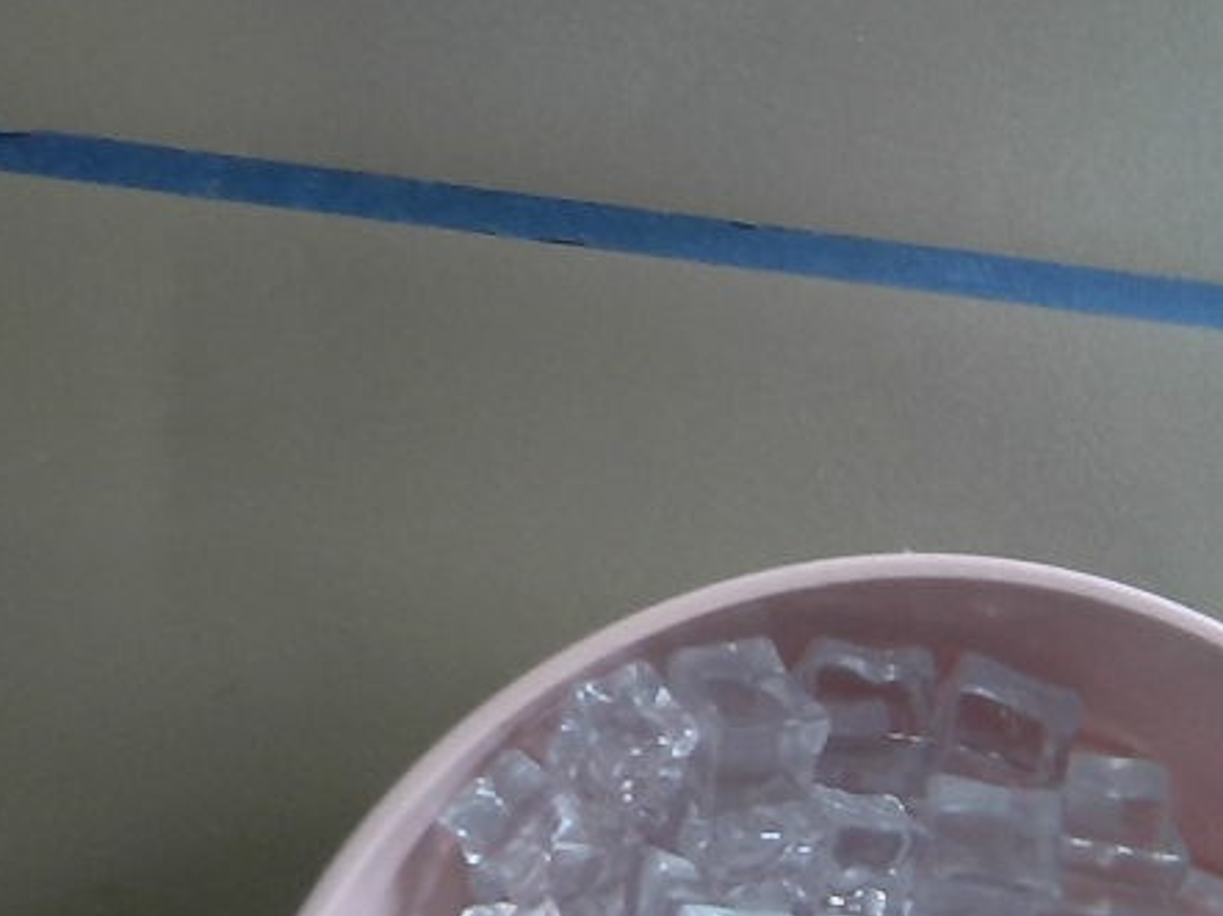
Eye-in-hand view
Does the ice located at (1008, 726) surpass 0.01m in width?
yep
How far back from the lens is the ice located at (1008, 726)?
233mm
